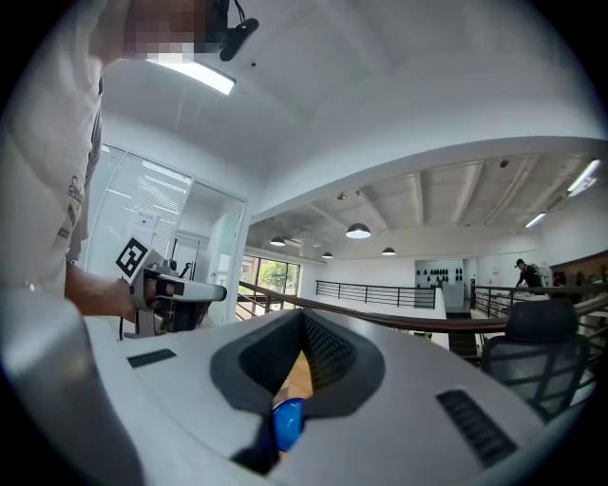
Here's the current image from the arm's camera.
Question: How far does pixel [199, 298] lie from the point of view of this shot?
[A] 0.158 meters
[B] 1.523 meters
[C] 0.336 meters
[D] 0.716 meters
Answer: A

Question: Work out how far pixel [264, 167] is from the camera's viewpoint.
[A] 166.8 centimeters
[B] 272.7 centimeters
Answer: B

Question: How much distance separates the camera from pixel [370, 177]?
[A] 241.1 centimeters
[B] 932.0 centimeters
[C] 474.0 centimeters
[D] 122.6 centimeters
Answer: D

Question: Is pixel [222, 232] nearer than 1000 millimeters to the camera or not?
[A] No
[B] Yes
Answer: A

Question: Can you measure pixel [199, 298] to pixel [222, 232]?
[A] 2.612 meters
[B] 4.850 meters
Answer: A

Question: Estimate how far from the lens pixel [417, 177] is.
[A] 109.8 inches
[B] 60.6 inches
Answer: A

